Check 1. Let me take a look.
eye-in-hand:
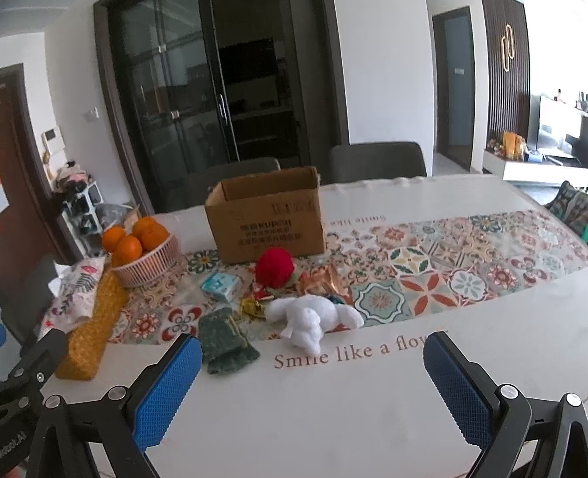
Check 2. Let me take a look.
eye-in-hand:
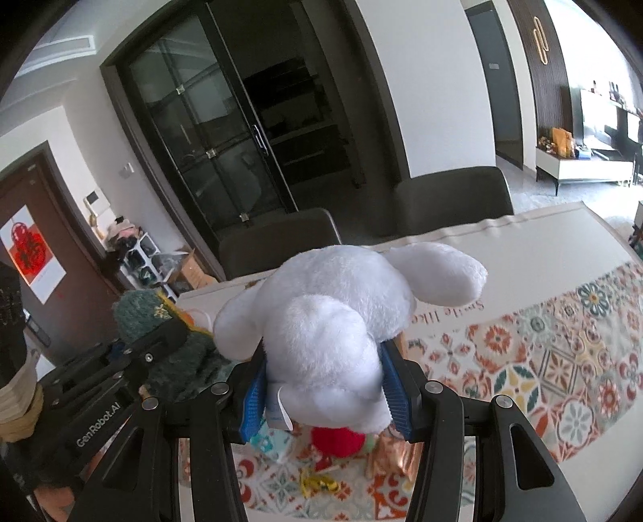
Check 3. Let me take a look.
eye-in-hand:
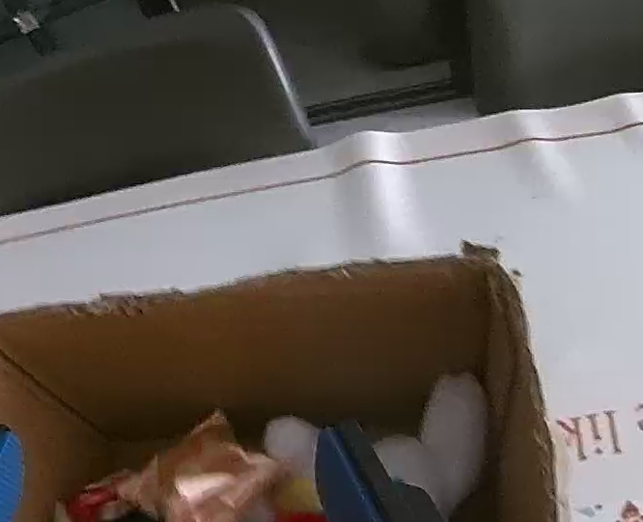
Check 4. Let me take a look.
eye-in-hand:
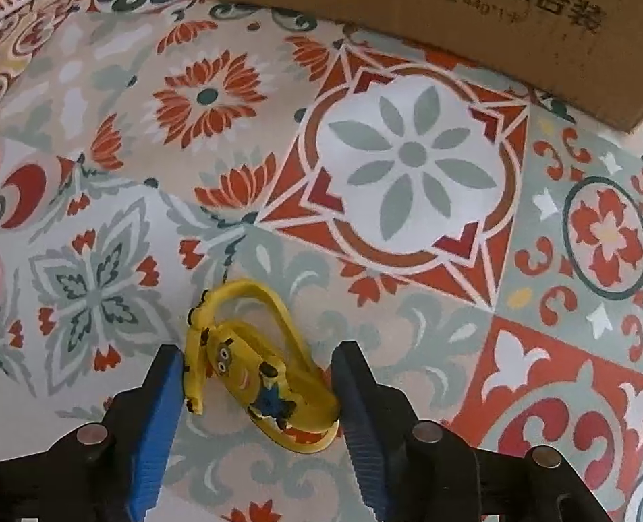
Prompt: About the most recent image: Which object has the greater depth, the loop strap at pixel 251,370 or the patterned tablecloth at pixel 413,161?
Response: The patterned tablecloth.

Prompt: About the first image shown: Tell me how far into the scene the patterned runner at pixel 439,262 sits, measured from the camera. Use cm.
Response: 49.2 centimetres.

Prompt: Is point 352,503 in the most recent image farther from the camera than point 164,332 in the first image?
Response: No.

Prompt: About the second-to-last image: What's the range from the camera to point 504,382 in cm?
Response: 21.3 centimetres.

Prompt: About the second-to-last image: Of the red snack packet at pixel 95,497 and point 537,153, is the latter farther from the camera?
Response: Yes.

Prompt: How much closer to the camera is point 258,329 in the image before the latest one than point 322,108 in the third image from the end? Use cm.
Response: 257.7 centimetres.

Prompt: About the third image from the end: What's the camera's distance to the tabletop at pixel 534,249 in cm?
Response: 42.3 centimetres.

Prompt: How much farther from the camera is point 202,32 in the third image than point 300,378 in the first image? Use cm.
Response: 9.0 centimetres.

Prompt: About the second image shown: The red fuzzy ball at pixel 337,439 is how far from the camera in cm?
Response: 25.9 centimetres.

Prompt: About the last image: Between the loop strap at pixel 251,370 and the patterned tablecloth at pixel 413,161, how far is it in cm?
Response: 9.9 centimetres.

